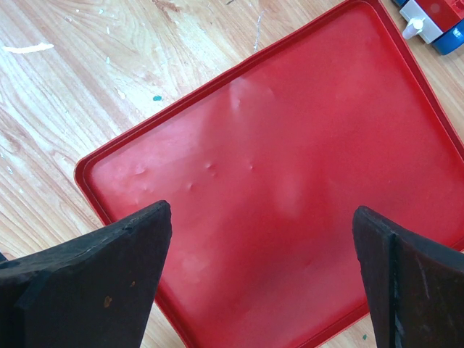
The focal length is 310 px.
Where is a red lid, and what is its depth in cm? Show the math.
Pixel: (296, 182)
Edge pixels: (219, 76), (364, 317)
Span in the image = sqrt((364 - 219)^2 + (317 - 76)^2) = 281 px
Actual span ≈ 20.3 cm
Distance from the camera = focal length * actual span / span in the image = 310 * 20.3 / 281 = 22.4 cm
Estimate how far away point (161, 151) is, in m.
0.221
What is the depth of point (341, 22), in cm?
22.8
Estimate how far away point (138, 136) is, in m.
0.220
